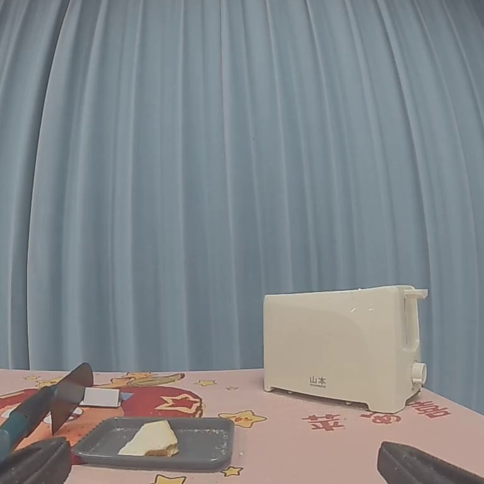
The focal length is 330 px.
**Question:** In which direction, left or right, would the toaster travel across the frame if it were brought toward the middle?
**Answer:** left

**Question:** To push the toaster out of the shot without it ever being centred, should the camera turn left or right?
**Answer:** left

